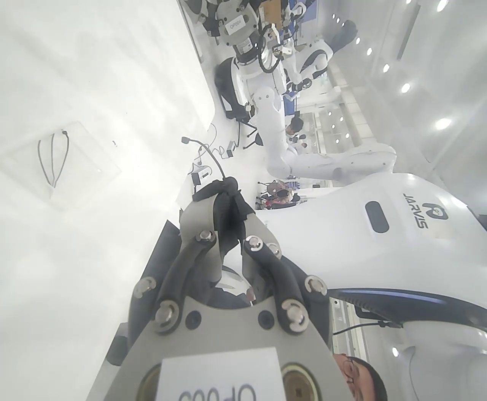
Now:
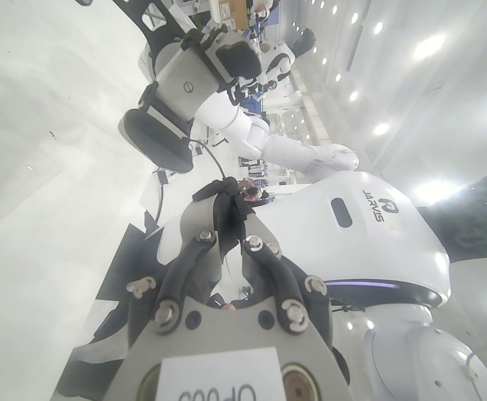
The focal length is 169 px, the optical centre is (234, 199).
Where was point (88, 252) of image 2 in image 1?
[136, 240]
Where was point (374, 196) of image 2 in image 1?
[417, 200]
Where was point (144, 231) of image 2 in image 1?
[178, 227]
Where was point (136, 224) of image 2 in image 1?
[172, 221]
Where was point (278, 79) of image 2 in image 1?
[314, 77]
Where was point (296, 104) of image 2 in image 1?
[334, 101]
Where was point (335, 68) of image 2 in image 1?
[382, 58]
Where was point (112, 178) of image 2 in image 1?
[156, 179]
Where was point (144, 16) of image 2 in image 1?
moved
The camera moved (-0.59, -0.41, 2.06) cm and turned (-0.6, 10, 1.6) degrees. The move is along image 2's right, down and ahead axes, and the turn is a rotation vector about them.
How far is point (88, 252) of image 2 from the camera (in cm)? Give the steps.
Match in image 1: (136, 240)
Lens distortion: small
With the camera's turn undone = (136, 240) rotated by (0.6, -10, -1.6) degrees = (93, 247)
Shift in x = 93 - 88 = 5 px, too small to triangulate
Estimated depth ~ 31.1 cm
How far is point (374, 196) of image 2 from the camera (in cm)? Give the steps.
Match in image 1: (417, 200)
Lens distortion: small
With the camera's turn undone = (417, 200) rotated by (0.6, -10, -1.6) degrees = (363, 194)
Shift in x = 363 - 374 = -11 px
Pixels from centre = 363 - 234 = 129 px
Depth = (focal length * move right - pixels from centre * move ahead) / shift = (169 * (-0.59) - 129 * 2.06) / (-11) = (-99.71 - 265.74) / (-11) = -365.45 / (-11) = 33.2 cm
